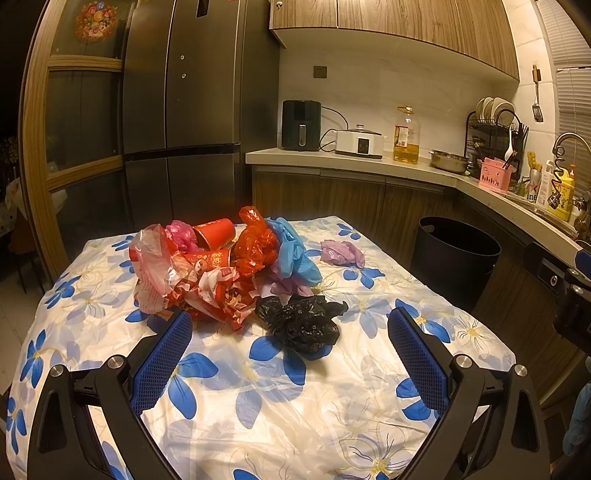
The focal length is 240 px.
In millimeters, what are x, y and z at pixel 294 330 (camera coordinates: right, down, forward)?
(0, 95, 241)

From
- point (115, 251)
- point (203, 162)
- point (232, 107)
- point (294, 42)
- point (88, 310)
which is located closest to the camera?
point (88, 310)

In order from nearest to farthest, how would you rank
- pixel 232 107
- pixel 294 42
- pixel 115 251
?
1. pixel 115 251
2. pixel 232 107
3. pixel 294 42

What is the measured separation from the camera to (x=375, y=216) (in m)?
1.072

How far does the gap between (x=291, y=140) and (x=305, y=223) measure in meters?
0.759

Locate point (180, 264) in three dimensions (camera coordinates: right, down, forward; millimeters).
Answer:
(-141, 29, 271)

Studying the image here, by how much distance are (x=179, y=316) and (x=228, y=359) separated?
0.179 m

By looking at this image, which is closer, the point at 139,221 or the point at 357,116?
the point at 139,221

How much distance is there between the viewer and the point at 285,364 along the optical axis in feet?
0.831

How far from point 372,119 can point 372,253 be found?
47.56 inches

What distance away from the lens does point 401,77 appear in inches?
47.51

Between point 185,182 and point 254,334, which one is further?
point 185,182

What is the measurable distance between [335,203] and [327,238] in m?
0.503

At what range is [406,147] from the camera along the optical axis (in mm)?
1202

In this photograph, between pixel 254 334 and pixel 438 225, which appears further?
pixel 438 225

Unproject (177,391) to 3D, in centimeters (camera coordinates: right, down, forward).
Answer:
(-12.0, 15.6, 18.9)

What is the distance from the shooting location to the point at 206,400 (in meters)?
0.189

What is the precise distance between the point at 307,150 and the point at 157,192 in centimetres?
84.3

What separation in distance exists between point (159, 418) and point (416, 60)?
75.83 inches

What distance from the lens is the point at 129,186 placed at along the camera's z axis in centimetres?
109.6

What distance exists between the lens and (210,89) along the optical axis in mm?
823

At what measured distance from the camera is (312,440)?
16.9cm

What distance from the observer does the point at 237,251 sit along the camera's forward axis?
1.092 feet
